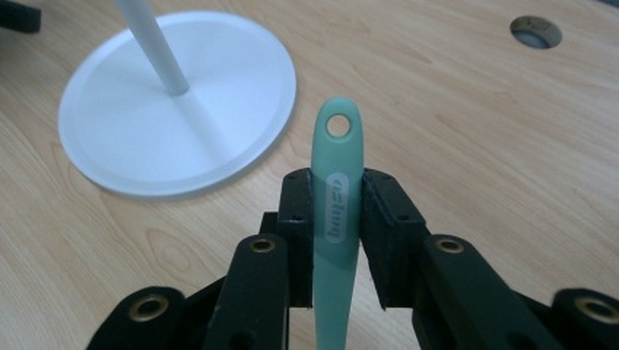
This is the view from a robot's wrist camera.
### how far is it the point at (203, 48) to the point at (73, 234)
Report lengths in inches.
7.6 inches

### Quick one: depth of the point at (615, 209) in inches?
9.2 inches

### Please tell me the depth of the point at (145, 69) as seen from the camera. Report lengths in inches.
11.5 inches

